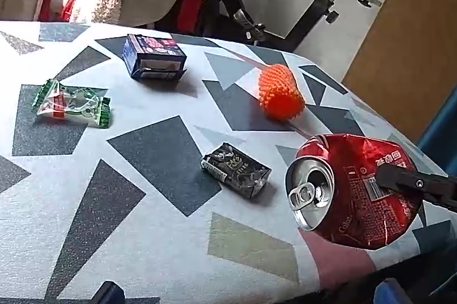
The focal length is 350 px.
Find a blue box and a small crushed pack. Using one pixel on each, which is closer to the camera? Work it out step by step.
Blue box: at (157, 58), depth ≈ 46.2 cm
Small crushed pack: at (229, 165), depth ≈ 36.3 cm
Compare the depths: 36.3 < 46.2
Answer: small crushed pack
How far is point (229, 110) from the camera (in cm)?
48.8
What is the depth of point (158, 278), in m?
0.253
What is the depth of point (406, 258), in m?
0.392
